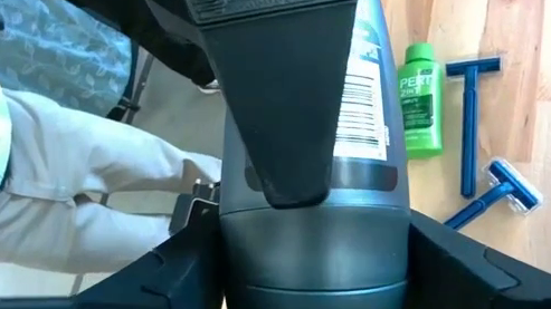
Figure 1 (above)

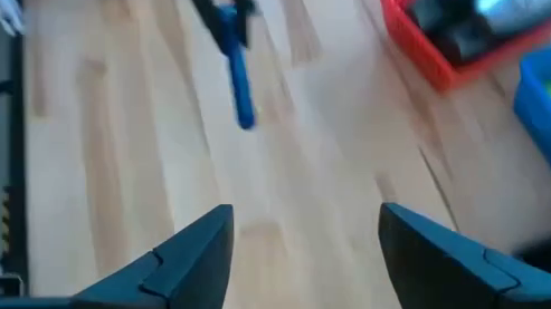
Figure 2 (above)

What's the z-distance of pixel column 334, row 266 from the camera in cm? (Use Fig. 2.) 28.5
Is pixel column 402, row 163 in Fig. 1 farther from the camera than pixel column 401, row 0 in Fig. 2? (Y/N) N
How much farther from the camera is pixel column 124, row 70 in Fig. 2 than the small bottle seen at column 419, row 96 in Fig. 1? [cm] 9.7
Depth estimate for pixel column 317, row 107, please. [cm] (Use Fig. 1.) 6.2
